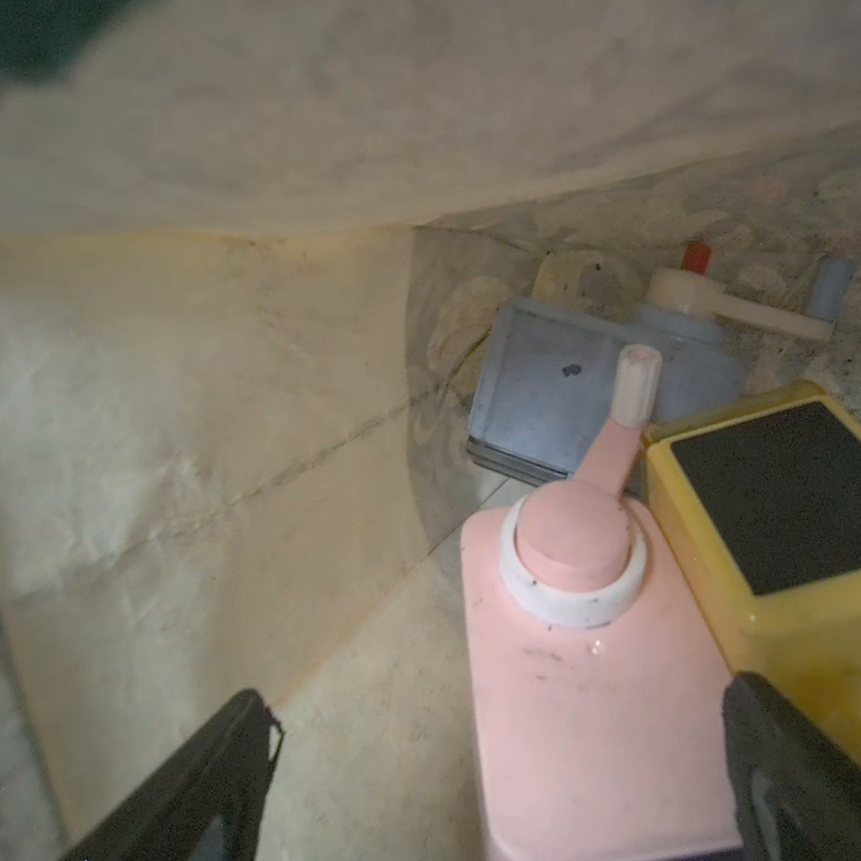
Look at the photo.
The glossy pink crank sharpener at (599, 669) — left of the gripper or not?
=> no
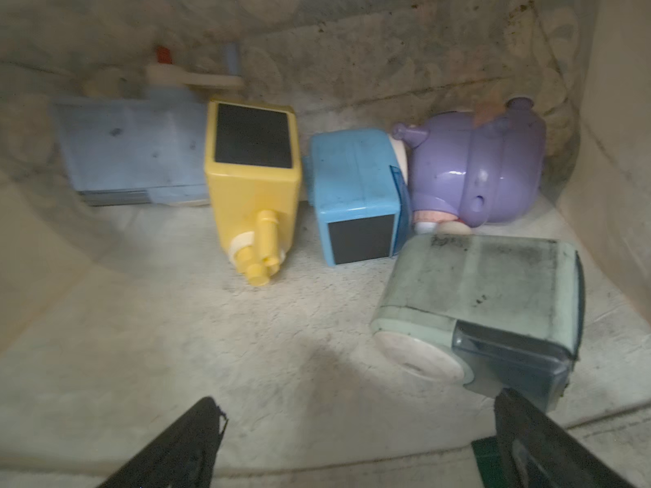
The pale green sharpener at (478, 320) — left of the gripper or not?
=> no
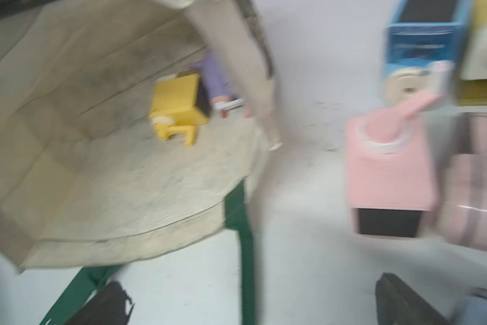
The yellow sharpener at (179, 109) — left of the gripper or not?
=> yes
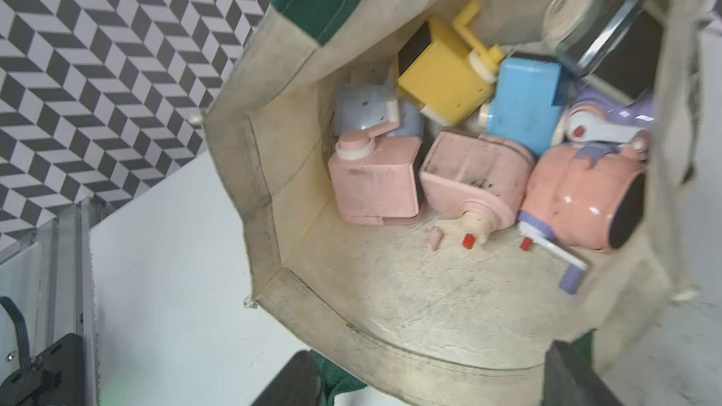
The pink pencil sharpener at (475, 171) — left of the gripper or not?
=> no
